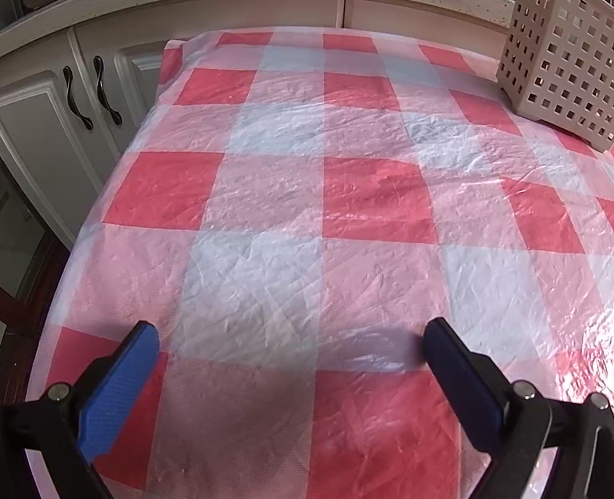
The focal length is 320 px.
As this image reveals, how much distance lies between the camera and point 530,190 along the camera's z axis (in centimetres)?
17.0

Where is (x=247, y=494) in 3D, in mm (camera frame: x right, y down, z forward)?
(-19, 84, 83)

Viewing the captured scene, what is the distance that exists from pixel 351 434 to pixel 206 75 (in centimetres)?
27.2

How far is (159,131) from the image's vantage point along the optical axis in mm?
187

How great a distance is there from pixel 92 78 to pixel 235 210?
0.429 m

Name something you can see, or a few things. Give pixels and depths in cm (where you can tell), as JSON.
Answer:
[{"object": "red-and-white checked tablecloth", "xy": [369, 205], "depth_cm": 15.4}, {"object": "beige perforated utensil caddy", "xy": [568, 61]}]

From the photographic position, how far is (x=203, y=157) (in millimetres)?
171

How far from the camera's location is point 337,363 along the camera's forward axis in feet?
0.367

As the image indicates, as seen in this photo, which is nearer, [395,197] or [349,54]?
[395,197]

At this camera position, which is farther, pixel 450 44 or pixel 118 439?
pixel 450 44

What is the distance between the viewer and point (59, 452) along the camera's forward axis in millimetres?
43

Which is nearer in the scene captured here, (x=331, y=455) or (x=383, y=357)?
(x=331, y=455)

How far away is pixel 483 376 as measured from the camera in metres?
0.077

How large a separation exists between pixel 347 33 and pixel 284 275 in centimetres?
31.8

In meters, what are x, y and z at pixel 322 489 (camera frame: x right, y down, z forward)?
(0.006, 0.082, 0.085)

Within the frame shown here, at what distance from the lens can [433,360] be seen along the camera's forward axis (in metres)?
0.105

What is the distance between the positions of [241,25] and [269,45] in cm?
8.5

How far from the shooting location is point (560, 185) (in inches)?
6.97
